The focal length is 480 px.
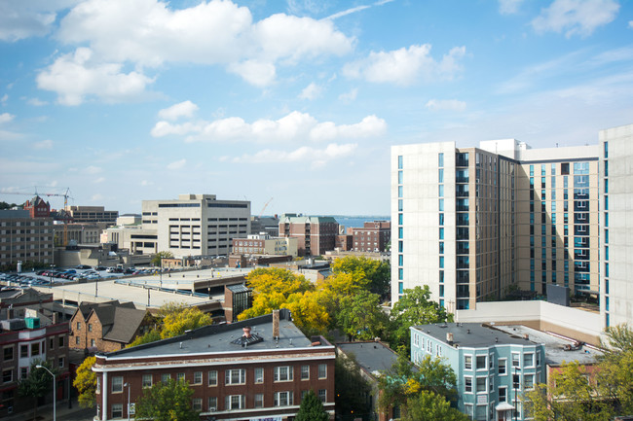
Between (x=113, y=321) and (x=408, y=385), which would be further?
(x=113, y=321)

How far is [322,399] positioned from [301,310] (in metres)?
24.4

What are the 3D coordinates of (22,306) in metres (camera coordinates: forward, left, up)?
(78.75, 48.27, -15.85)

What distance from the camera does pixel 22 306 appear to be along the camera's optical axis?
258 ft

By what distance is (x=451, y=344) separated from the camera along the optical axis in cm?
5291

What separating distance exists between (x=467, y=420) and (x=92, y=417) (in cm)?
4095

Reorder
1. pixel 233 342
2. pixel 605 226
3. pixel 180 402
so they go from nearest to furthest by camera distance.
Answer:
1. pixel 180 402
2. pixel 233 342
3. pixel 605 226

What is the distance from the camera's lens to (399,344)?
6900cm

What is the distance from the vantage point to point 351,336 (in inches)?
3029

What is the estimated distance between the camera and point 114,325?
68188mm

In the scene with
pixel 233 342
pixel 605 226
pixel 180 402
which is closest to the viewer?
pixel 180 402

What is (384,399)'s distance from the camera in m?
45.8

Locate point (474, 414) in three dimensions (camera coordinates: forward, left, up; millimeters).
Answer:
(50250, -16599, -21451)

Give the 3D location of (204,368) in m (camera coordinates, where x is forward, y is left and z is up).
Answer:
(45.88, 10.68, -15.20)

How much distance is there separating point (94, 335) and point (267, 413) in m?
33.8

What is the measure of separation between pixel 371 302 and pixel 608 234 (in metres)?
34.8

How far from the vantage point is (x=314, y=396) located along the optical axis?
152 feet

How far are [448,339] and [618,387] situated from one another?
53.0 ft

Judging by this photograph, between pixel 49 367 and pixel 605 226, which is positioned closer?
pixel 49 367

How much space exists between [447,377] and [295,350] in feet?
52.2

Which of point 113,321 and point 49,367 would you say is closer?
point 49,367

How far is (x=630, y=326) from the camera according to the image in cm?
6288

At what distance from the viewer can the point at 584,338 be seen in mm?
71812
